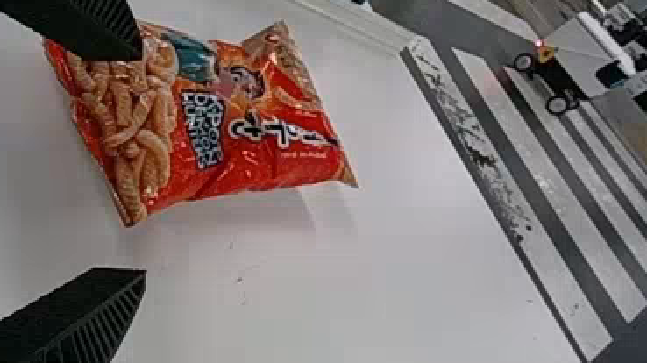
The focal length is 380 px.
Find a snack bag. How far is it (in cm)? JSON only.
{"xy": [202, 121], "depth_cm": 24.7}
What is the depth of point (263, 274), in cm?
27.3
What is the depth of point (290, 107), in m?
0.30
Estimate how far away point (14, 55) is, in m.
0.25
